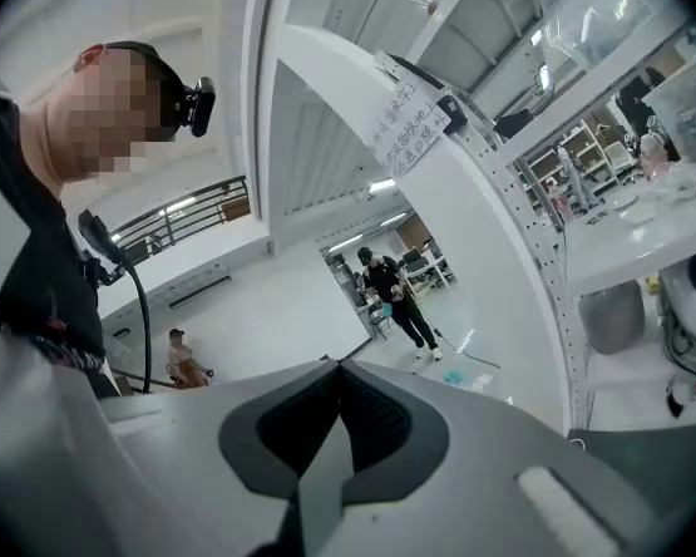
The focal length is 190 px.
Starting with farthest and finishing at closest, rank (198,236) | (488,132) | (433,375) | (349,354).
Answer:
(349,354), (198,236), (433,375), (488,132)

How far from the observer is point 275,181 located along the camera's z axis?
6.067 ft

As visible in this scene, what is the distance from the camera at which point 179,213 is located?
2.56 meters

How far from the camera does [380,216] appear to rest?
18.353ft

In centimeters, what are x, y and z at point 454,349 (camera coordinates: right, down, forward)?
(139.9, 94.0, 225.2)

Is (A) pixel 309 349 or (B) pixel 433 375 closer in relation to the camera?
(B) pixel 433 375

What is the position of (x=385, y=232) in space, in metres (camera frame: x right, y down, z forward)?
(1.234, -1.491, 6.031)

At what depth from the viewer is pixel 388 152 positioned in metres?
0.59

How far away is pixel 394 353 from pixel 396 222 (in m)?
4.18

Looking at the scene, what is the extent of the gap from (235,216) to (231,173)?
1.67 m

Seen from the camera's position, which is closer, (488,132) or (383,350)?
(488,132)

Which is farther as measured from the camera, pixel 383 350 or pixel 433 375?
pixel 383 350

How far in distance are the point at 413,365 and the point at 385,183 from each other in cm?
296.1

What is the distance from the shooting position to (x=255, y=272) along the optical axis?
12.286 feet

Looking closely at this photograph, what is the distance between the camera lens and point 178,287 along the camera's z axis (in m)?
2.82

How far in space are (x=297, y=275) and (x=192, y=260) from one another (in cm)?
212.1

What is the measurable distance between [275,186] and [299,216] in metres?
1.29

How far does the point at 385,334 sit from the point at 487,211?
4156mm

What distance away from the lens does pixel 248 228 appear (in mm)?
2817

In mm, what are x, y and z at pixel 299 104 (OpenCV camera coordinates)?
(-373, -1344, 1120)

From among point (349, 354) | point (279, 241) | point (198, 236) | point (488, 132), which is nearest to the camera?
point (488, 132)

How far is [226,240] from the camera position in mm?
2649

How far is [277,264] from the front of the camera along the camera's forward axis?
13.051 ft
